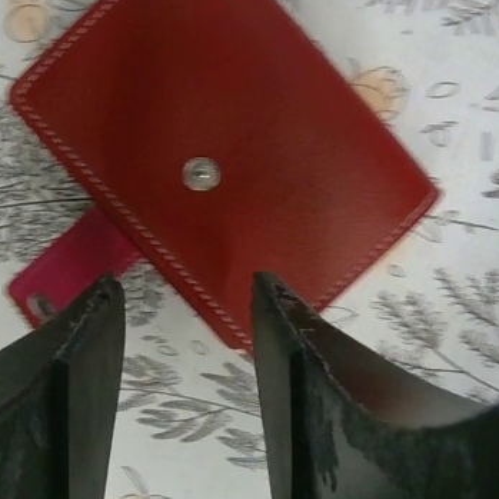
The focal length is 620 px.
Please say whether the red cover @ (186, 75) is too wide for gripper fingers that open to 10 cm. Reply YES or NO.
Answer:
NO.
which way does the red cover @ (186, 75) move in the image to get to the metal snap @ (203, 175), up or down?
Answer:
Down.
